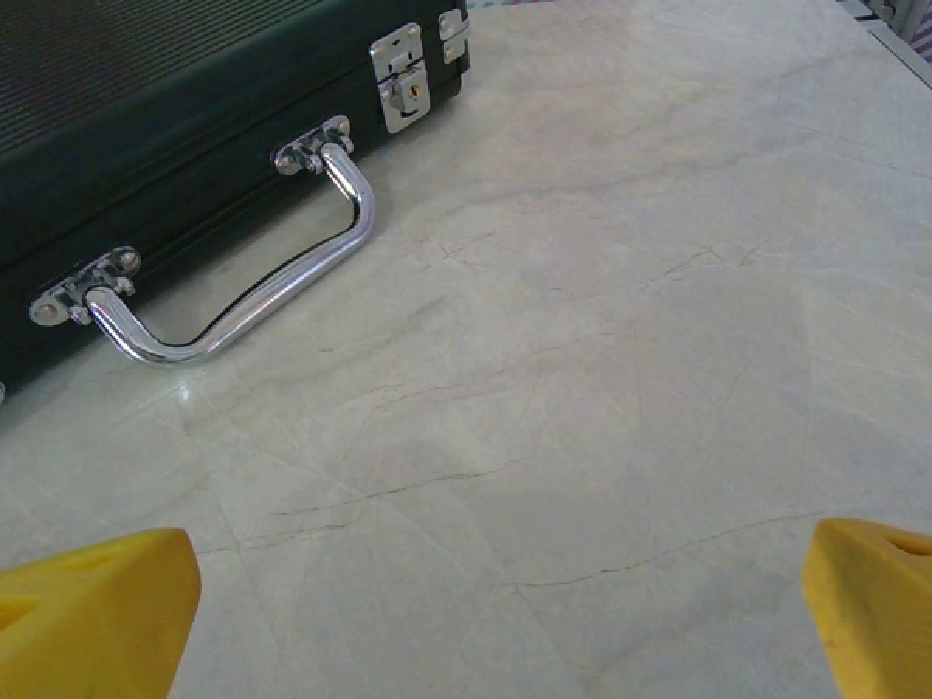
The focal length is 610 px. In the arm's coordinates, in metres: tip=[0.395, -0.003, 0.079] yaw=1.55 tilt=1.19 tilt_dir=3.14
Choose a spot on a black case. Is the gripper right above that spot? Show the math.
Black case: pixel (160, 75)
Going straight down, the gripper lands at: (511, 670)
Offset right in the picture ≈ -0.115 m
Offset up in the picture ≈ 0.168 m
Picture right, in the arm's axes = (cos(yaw), sin(yaw)) = (cos(1.55), sin(1.55)) = (0.021, 1.000)
Picture up, in the arm's axes = (-sin(yaw), cos(yaw)) = (-1.000, 0.021)
Move = offset right × picture right + offset up × picture up = -0.115 × (0.021, 1.000) + 0.168 × (-1.000, 0.021) = (-0.170, -0.111) m
Target = tip + move = (0.395, -0.003) + (-0.170, -0.111) = (0.225, -0.114) m
Distance to move = √((-0.170)² + (-0.111)²) = 0.203 m
Lined up (within 0.02 m)? 0.203 ≥ 0.02, so no
